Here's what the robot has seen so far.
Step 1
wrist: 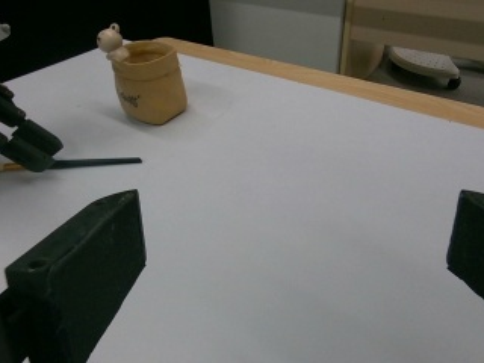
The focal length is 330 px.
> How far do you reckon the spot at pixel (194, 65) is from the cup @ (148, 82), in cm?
18.9
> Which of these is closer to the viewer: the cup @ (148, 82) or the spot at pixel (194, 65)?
cup @ (148, 82)
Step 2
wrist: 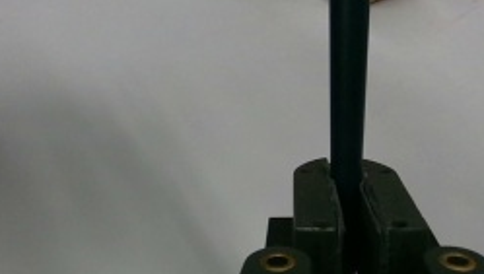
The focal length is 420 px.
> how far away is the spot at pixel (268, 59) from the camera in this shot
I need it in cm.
27.0
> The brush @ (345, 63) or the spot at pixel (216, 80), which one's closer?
brush @ (345, 63)
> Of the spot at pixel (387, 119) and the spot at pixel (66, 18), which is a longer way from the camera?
spot at pixel (66, 18)
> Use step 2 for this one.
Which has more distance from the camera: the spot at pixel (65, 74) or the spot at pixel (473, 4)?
spot at pixel (473, 4)
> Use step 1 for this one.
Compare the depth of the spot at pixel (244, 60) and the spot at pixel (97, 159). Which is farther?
spot at pixel (244, 60)
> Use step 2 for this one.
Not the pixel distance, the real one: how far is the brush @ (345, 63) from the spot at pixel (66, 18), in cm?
27.8
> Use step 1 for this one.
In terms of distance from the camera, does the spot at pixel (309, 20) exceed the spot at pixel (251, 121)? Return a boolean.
True
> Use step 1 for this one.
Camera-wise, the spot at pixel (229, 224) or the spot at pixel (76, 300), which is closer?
spot at pixel (76, 300)
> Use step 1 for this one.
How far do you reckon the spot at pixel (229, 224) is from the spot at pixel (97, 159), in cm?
16.9
